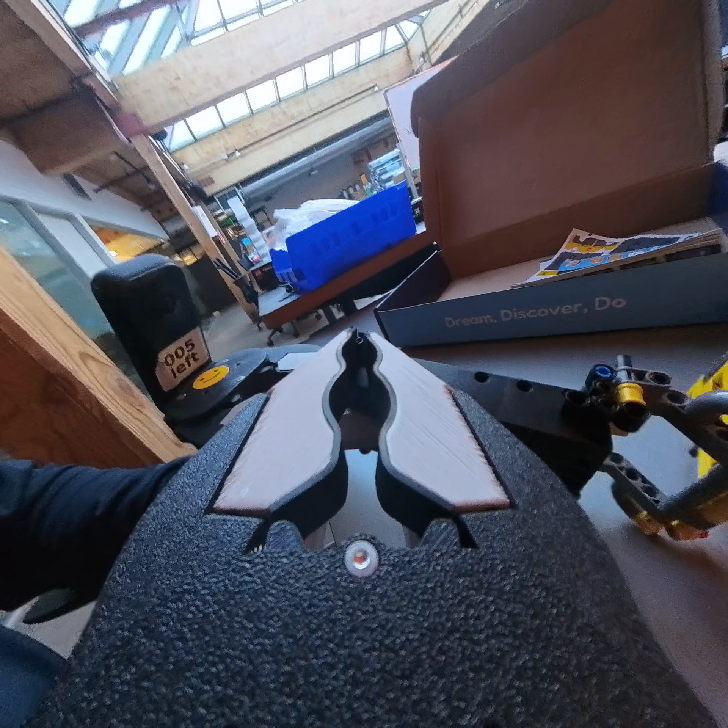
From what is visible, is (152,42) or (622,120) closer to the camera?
(622,120)

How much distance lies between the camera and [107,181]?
4.819m

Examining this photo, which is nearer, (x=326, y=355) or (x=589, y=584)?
(x=589, y=584)

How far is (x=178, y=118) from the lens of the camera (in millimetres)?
3943

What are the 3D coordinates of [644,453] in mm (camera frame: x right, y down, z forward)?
(157, 50, 171)

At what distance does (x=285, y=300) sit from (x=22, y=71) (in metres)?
4.704

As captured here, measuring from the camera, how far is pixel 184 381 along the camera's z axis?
0.706 ft

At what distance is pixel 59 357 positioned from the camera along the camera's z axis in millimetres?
570

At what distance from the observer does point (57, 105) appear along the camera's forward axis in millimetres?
3442

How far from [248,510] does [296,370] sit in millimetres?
51

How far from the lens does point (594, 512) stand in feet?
0.517

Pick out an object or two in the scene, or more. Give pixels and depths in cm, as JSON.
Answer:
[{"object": "small dark pin", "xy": [360, 341], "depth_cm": 13.0}]

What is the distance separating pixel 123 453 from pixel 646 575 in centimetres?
81.0

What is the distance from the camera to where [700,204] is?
33.6 centimetres

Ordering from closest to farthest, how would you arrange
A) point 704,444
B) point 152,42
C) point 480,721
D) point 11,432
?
point 480,721 < point 704,444 < point 11,432 < point 152,42

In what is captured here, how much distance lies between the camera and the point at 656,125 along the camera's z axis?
1.114ft

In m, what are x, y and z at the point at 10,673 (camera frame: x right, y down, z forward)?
(-0.227, 0.199, 0.196)

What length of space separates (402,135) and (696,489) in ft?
10.188
